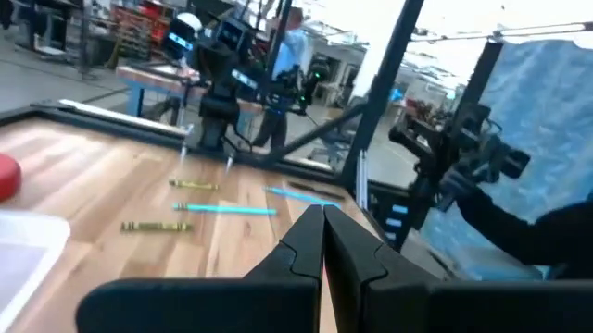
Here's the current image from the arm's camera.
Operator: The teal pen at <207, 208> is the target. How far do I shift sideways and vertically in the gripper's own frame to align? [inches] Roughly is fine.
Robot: 6 left / 7 down
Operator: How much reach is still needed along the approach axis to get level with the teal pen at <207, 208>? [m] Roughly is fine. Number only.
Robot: 0.35
